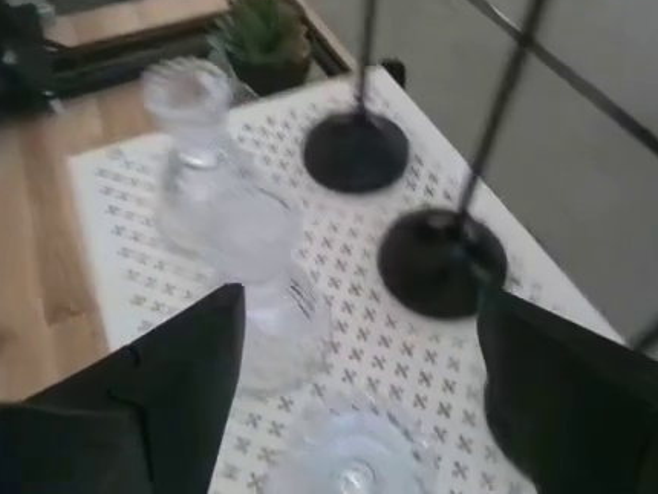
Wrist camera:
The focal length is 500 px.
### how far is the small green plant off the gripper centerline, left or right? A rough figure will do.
About 0.07 meters to the left.

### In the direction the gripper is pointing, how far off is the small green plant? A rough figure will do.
0.44 meters more.

